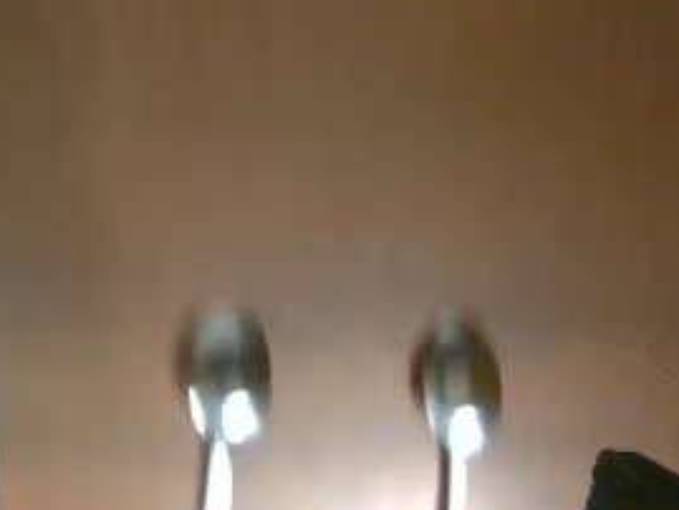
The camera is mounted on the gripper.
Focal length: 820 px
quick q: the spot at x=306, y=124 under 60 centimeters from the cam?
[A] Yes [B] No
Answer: [A]
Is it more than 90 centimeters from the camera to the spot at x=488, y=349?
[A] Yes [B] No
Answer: [B]
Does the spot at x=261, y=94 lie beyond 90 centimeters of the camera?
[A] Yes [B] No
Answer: [B]
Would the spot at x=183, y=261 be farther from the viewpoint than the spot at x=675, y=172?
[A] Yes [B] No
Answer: [B]
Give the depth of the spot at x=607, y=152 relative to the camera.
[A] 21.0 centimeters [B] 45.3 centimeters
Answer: [B]
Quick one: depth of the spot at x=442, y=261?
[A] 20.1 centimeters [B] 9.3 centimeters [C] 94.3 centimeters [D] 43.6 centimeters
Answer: [D]
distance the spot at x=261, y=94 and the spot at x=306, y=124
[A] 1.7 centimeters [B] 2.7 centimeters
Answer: [B]
